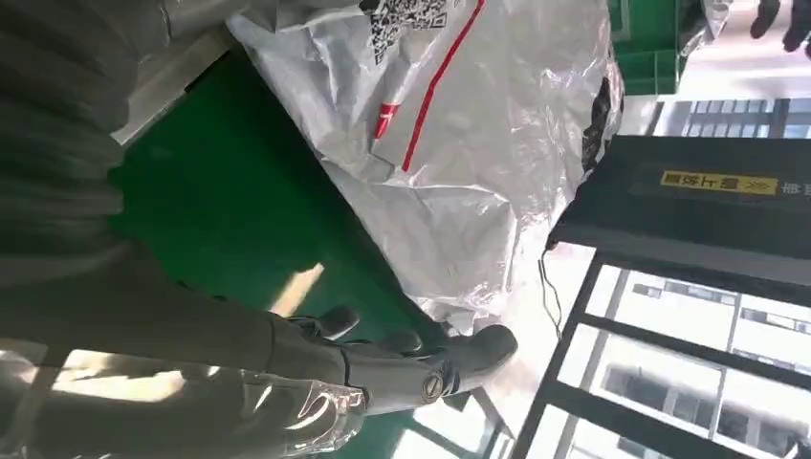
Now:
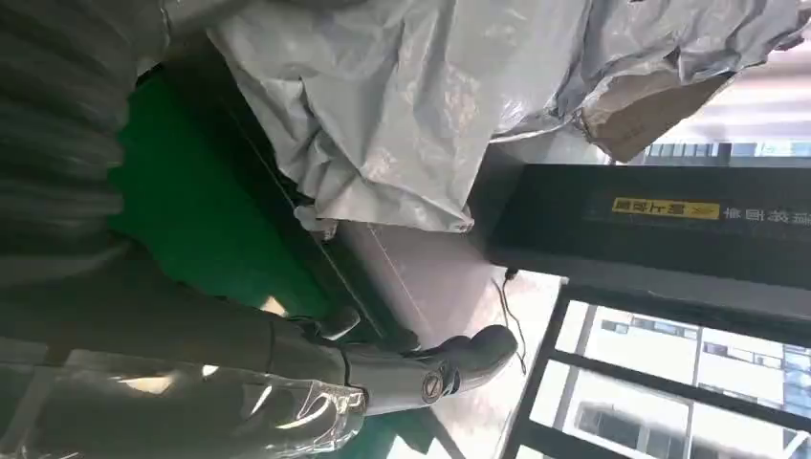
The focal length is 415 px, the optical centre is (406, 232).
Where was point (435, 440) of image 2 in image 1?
[471, 398]
